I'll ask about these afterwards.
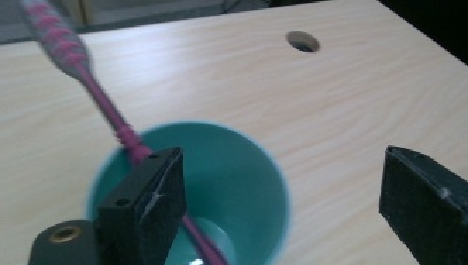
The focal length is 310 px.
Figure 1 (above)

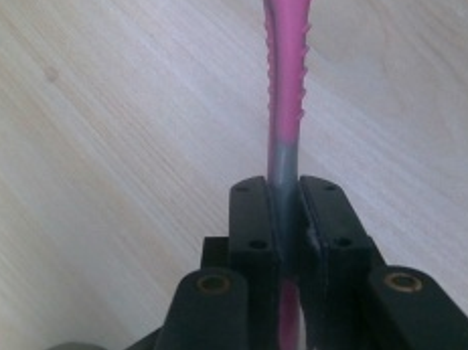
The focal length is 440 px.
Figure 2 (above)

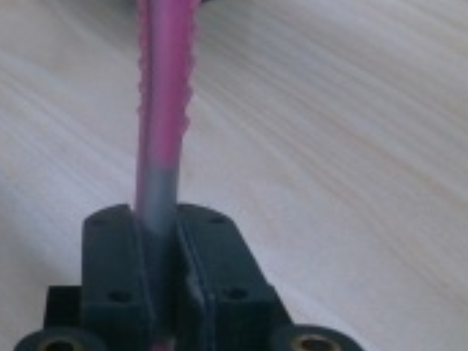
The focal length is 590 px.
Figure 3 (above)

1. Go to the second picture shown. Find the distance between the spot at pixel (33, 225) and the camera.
0.172 metres
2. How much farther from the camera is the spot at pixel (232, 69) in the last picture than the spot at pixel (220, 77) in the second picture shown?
0.078 metres
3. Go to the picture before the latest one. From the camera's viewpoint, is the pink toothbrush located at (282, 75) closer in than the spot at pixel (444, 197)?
Yep
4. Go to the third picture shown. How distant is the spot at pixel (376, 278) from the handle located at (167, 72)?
0.140 metres
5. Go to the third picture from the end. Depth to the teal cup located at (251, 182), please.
0.173 metres
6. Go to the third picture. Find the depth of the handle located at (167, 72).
0.082 metres
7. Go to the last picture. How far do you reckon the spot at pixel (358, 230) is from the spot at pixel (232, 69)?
0.085 metres
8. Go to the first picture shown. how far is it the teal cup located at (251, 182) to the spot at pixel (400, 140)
0.238 metres
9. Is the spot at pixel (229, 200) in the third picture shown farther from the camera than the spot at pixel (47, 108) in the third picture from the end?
Nope
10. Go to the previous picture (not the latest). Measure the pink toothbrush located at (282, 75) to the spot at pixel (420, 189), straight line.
0.097 metres
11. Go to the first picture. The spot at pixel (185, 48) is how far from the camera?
0.363 metres
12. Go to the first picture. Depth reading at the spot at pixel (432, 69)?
0.442 metres
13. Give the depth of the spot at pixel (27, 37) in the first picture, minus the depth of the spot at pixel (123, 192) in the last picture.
1.038 metres
